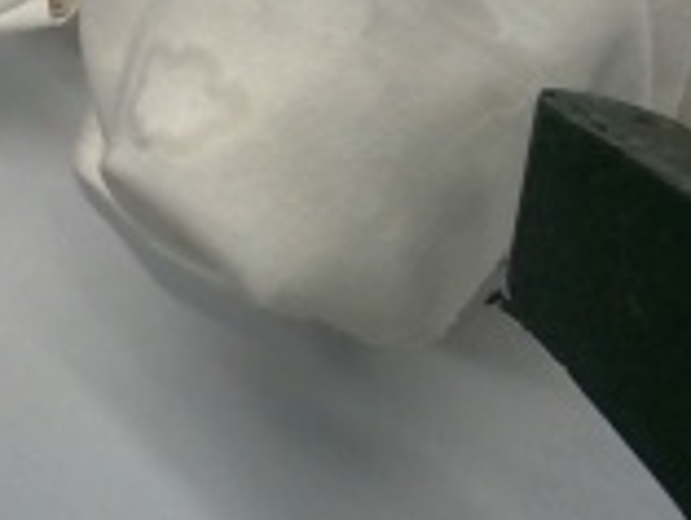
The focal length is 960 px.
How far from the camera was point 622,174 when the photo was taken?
0.298 feet

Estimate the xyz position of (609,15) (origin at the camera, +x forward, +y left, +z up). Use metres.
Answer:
(0.112, -0.028, 0.027)

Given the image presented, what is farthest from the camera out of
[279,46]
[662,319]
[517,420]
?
[517,420]

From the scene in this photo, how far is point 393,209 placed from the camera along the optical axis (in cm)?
12.0

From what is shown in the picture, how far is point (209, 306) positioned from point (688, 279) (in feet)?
0.38

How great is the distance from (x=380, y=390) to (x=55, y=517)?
0.06 meters

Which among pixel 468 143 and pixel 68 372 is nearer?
pixel 468 143

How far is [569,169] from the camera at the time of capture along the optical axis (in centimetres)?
9.7

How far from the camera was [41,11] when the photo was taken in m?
0.20

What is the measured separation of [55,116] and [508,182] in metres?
0.14

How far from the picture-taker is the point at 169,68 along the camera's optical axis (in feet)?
0.38

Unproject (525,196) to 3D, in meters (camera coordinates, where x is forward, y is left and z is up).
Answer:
(0.106, -0.018, 0.007)

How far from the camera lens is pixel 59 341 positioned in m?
0.19

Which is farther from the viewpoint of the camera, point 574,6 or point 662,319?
point 574,6

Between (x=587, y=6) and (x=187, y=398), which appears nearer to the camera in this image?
(x=587, y=6)

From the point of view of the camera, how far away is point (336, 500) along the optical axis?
0.549 feet

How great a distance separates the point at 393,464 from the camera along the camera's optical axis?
0.17 m

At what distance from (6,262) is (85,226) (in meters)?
0.02

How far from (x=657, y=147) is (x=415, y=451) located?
90mm

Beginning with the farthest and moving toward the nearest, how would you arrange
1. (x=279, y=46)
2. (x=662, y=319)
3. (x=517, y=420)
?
(x=517, y=420) → (x=279, y=46) → (x=662, y=319)

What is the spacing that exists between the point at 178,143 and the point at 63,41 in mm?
129

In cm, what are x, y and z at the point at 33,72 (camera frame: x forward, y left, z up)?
(22.5, 7.6, 4.6)

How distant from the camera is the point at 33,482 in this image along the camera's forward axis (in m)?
0.18
